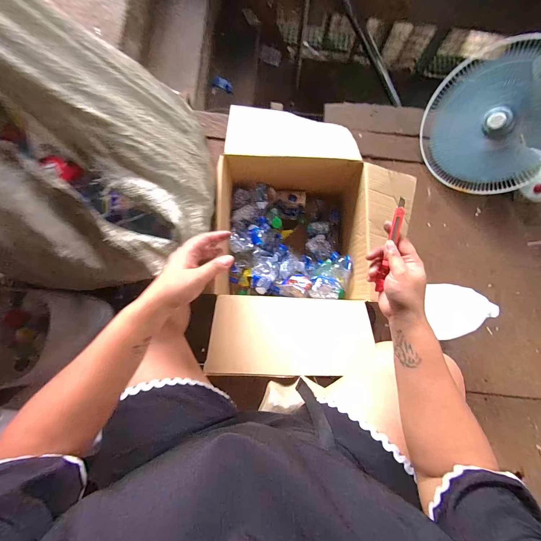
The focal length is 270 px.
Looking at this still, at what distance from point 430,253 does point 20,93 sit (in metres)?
1.196

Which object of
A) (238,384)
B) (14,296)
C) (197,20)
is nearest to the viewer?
(238,384)

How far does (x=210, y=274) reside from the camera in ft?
1.096

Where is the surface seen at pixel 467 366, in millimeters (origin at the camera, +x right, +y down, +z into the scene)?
(707, 343, 958)

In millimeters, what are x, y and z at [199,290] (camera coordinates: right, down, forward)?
(-88, 25, 334)

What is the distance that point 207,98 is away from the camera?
150.1 cm

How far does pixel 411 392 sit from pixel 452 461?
0.077m

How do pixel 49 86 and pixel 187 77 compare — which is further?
pixel 187 77

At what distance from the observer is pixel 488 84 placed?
85.0cm

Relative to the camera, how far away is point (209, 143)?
0.864 metres

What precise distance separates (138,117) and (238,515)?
0.603m

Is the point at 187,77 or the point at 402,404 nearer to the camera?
the point at 402,404

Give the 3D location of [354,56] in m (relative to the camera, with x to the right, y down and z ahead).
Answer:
(0.615, -1.566, 1.959)

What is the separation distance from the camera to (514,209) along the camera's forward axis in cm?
99.4

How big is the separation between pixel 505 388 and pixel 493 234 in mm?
558

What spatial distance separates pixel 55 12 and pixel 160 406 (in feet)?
2.266

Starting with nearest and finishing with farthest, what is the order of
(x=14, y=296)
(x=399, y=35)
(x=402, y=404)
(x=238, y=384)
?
(x=402, y=404) → (x=238, y=384) → (x=14, y=296) → (x=399, y=35)

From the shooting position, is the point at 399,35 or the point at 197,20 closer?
the point at 197,20

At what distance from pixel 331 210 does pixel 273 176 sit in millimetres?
228

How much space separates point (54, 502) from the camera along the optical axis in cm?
21.5

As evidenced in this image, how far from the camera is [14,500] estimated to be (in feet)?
0.647

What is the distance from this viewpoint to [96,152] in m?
0.435

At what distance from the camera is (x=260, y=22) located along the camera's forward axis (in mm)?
1634
